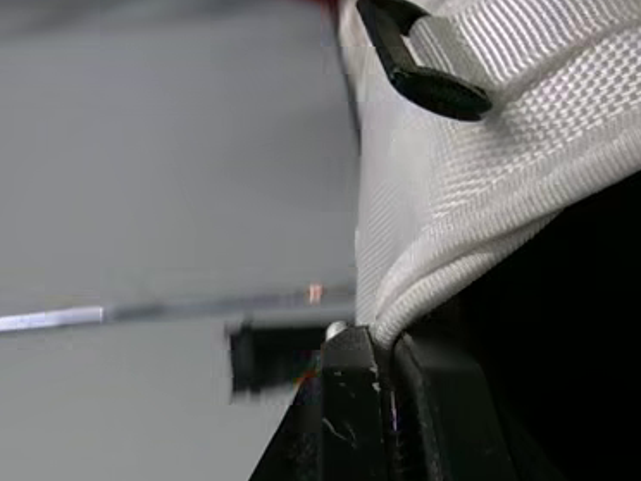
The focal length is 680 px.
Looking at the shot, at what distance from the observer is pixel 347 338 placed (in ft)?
0.273

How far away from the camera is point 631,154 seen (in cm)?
7.6

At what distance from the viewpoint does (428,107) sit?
0.295 feet

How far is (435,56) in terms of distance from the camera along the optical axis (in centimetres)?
10.3

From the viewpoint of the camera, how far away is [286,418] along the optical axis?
0.235ft

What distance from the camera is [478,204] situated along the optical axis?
0.084m

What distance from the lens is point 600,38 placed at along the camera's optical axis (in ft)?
0.287

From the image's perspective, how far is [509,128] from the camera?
0.089 meters

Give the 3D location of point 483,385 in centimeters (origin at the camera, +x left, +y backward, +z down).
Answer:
(-1.7, -7.0, 1.5)

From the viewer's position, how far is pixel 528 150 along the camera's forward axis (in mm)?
84

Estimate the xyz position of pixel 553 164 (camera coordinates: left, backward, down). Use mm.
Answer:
(-28, -80, -9)

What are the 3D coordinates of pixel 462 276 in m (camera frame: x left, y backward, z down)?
(-0.017, -0.082, 0.004)
